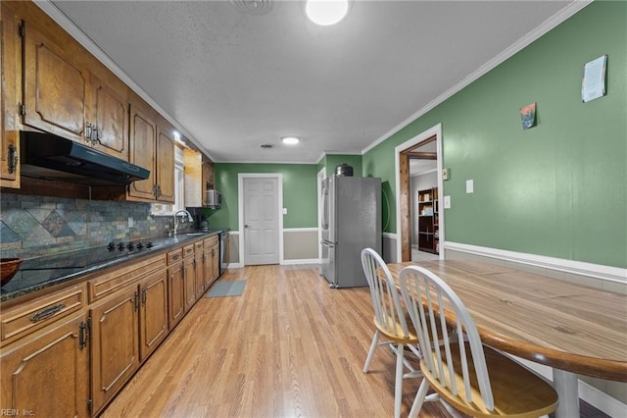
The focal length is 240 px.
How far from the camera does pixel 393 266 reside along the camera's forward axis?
6.19 feet

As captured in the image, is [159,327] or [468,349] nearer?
[468,349]

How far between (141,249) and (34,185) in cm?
74

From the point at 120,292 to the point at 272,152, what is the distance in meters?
3.66

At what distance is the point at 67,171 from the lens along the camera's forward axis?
1.55 metres

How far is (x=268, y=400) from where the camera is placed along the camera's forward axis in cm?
153

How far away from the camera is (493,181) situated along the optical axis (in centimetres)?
200

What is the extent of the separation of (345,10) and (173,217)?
11.6 ft

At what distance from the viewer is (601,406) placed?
133cm

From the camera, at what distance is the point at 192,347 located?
2.15m

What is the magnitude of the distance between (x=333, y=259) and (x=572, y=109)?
9.85 ft

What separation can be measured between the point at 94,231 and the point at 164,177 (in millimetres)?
921

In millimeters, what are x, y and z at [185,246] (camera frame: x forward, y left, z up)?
(2781, 1460, -431)

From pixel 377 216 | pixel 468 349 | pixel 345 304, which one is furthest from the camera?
pixel 377 216

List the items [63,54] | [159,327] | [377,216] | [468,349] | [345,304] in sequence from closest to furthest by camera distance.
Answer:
1. [468,349]
2. [63,54]
3. [159,327]
4. [345,304]
5. [377,216]

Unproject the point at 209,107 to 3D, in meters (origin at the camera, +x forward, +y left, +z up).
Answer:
(2.73, 1.17, 1.14)

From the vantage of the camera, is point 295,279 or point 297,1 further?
point 295,279

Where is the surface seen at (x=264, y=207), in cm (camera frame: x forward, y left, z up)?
(561, 114, 3)

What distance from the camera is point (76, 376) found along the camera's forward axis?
1207mm

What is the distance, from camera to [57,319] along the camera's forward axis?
1.10 m

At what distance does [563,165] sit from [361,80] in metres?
1.61

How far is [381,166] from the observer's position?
411 centimetres
